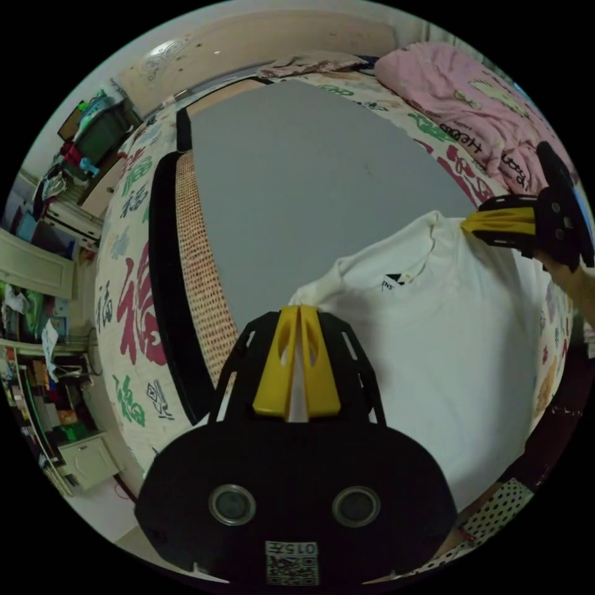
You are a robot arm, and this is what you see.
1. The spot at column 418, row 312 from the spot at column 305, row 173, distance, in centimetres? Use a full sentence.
The distance from the spot at column 418, row 312 to the spot at column 305, row 173 is 30.7 cm.
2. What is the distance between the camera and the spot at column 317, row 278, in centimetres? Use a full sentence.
The spot at column 317, row 278 sits 23.8 cm from the camera.
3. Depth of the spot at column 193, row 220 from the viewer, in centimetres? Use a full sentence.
The spot at column 193, row 220 appears at a camera distance of 28.3 cm.
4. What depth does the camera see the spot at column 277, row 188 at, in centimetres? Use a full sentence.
Relative to the camera, the spot at column 277, row 188 sits at a depth of 27.2 cm.
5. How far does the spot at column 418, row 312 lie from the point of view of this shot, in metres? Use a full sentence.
The camera sees the spot at column 418, row 312 at a depth of 0.213 m.
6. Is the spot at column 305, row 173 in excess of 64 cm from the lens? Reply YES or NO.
NO
